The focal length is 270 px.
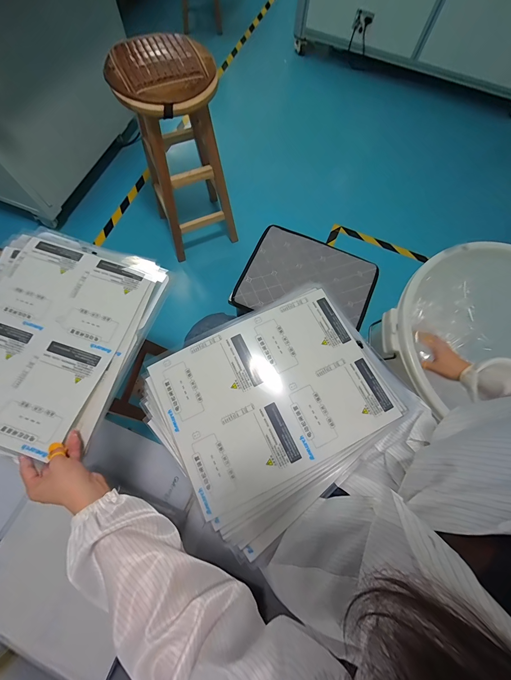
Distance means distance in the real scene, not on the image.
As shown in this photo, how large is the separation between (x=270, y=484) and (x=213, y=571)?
134 millimetres

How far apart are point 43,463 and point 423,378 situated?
70.2 centimetres

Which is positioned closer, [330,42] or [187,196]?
[187,196]

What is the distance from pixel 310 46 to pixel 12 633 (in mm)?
3078

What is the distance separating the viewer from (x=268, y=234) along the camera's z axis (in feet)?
2.559

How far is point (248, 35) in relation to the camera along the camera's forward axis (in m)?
1.866

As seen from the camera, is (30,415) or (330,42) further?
(330,42)

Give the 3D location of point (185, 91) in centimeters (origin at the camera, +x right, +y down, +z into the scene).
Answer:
(-18.7, -66.3, 72.5)

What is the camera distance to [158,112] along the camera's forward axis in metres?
0.723

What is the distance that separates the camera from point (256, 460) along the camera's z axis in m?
0.452

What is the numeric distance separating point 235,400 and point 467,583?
35.0 cm

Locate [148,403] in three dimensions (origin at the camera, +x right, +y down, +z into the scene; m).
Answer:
(-0.193, 0.114, 0.494)

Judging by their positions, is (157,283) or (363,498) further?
(157,283)

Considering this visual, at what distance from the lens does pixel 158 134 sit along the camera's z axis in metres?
0.816

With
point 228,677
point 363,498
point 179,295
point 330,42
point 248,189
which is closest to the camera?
point 228,677

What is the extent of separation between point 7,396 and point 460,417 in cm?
70.0

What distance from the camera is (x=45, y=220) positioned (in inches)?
51.47

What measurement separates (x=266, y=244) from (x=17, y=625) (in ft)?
3.797

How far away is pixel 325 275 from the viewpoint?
2.464ft

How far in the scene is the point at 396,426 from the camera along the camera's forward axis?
0.467 metres

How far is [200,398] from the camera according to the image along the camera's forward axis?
48.0 cm

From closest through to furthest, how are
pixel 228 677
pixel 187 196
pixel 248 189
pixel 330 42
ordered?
pixel 228 677 → pixel 187 196 → pixel 330 42 → pixel 248 189

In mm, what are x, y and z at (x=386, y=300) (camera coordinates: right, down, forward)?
(717, -218, 1491)
